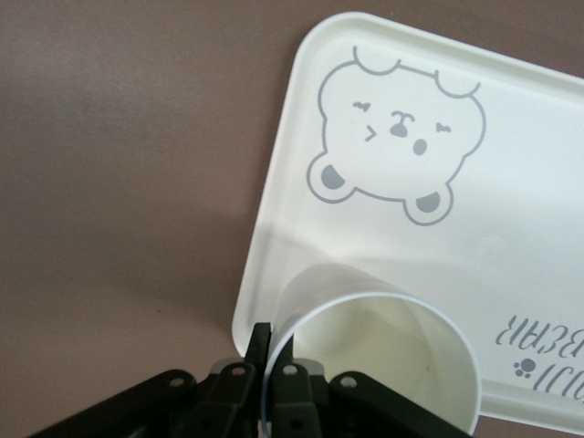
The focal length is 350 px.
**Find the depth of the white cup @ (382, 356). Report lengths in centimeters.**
18.7 centimeters

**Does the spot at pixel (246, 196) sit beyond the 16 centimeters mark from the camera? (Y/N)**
Y

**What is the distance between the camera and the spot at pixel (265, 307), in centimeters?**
23.0 centimeters

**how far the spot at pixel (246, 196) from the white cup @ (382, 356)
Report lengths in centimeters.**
12.0 centimeters

